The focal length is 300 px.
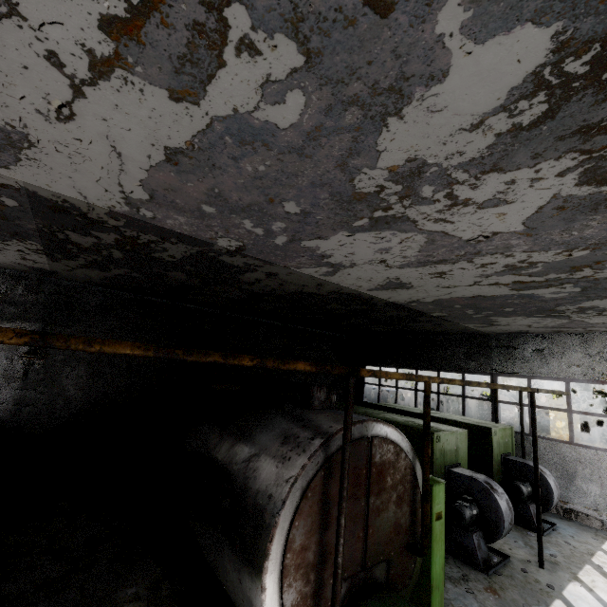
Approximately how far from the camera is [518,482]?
1049 cm

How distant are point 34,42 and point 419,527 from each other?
8281 millimetres

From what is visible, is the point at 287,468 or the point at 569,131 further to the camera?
the point at 287,468

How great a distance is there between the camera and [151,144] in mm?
3631

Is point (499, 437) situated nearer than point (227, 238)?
No

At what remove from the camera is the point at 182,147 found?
11.9ft

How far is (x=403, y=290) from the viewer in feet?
28.5

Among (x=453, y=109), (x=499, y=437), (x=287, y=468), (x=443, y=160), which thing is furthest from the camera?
(x=499, y=437)

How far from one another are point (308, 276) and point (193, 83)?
5.76 metres

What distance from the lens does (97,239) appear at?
707 centimetres

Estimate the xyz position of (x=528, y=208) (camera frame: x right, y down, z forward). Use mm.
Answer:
(3064, -1297, 4129)

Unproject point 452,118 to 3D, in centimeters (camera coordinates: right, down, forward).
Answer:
(140, -173, 284)

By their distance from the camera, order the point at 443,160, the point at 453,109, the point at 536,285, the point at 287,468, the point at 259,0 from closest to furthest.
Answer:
1. the point at 259,0
2. the point at 453,109
3. the point at 443,160
4. the point at 287,468
5. the point at 536,285

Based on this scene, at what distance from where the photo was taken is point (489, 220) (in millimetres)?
4535

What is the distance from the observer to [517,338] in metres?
13.7

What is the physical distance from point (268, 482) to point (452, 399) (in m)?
29.2

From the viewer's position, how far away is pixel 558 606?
656 centimetres

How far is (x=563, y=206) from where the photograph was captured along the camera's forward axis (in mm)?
4008

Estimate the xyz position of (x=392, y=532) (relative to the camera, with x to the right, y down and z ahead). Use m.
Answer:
(1.51, 3.89, 5.15)

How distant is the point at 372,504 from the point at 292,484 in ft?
5.56

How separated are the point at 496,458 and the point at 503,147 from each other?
11948mm

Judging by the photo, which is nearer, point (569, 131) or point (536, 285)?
point (569, 131)

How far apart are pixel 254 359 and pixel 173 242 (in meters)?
4.48
